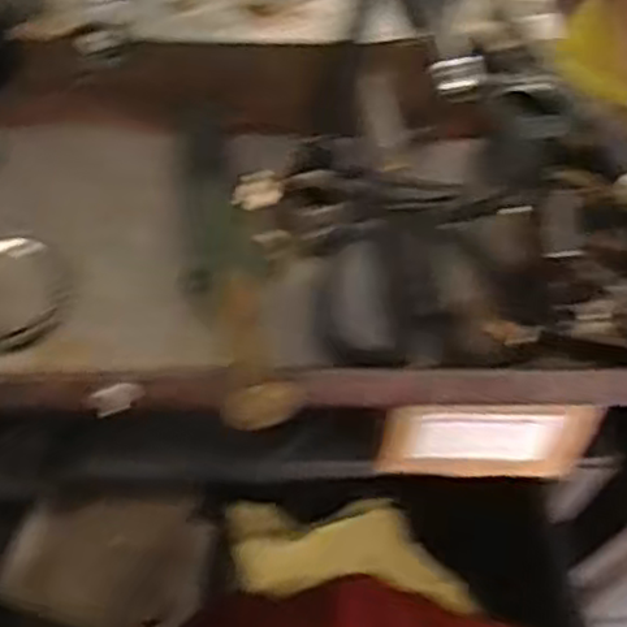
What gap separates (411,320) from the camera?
36.7cm

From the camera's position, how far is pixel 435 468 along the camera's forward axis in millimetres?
437

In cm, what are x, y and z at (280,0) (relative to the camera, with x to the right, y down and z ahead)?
(-1.8, -17.7, 46.5)

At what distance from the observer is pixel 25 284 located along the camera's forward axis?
34.4 centimetres

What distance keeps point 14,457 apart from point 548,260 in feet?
0.856

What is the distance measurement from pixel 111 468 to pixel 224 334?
0.135m

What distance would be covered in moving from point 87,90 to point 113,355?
0.147 m

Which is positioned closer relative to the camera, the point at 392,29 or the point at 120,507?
the point at 392,29

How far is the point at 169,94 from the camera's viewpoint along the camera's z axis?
42.5cm

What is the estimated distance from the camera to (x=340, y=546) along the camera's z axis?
51.8 centimetres

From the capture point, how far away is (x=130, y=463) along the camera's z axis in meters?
0.437

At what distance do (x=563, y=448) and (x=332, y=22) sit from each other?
24.4 cm

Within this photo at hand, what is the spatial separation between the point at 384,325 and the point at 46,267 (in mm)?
141

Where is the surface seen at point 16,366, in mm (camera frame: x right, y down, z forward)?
(-112, 19, 320)

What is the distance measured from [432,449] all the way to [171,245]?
0.157 meters

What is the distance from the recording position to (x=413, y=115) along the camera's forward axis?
428 millimetres

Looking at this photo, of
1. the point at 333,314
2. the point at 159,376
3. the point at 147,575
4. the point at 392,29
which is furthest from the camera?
the point at 147,575

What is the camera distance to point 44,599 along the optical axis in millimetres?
524

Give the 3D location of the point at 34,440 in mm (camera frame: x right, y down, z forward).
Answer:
(-133, 59, 411)

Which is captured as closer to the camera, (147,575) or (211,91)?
(211,91)

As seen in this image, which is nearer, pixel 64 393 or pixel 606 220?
pixel 64 393

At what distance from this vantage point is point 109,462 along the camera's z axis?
434 mm

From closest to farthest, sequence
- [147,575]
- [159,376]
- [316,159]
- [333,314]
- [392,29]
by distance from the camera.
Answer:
[159,376]
[333,314]
[316,159]
[392,29]
[147,575]
